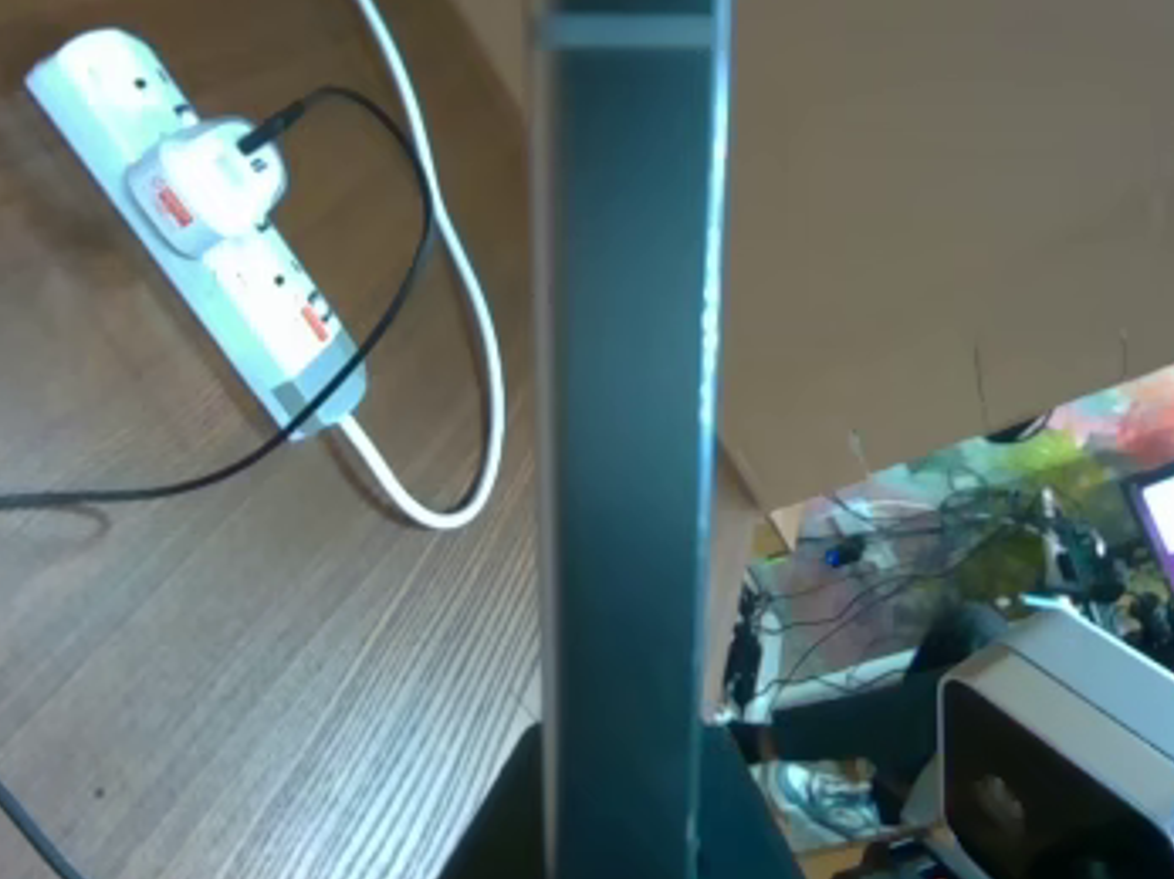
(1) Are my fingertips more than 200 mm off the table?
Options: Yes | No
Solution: Yes
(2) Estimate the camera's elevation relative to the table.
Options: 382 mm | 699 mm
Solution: 382 mm
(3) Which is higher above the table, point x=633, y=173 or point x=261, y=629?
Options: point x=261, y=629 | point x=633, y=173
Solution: point x=633, y=173
